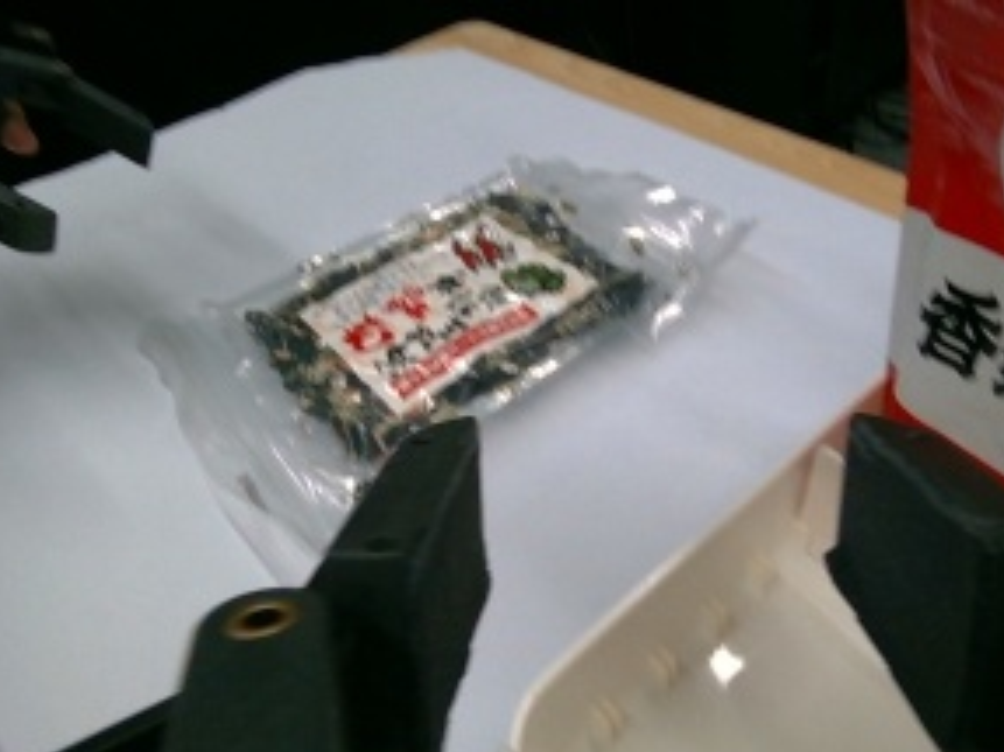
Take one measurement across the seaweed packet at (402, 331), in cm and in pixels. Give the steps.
True span ≈ 27.0 cm
Edge pixels: (203, 464), (637, 176)
Span in the image = sqrt((637 - 203)^2 + (464 - 176)^2) = 521 px
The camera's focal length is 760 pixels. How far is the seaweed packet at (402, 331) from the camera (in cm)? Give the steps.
Depth = focal length * true span / span in the image = 760 * 27.0 / 521 = 39.4 cm
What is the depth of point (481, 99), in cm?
56.3
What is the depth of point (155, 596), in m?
0.297
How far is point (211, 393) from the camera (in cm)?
36.6
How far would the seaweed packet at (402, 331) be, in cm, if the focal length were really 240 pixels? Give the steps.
Depth = focal length * true span / span in the image = 240 * 27.0 / 521 = 12.4 cm
